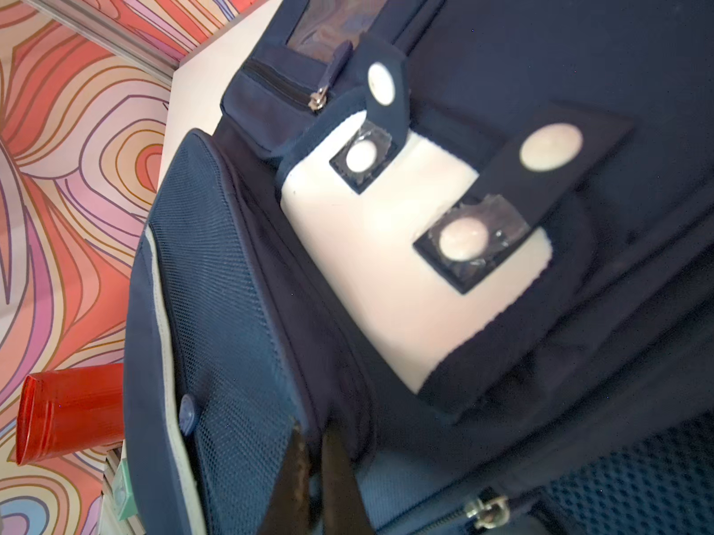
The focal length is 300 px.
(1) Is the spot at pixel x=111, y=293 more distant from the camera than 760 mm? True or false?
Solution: false
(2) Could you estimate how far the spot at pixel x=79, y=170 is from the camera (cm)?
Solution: I'd estimate 47.1 cm.
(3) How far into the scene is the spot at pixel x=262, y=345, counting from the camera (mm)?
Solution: Looks like 110 mm.
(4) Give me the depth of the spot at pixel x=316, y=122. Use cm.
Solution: The camera is 14.6 cm from the spot at pixel x=316, y=122.
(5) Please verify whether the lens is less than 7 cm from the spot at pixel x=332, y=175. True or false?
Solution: false
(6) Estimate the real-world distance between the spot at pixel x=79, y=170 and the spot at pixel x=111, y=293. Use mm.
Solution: Estimated: 210 mm.
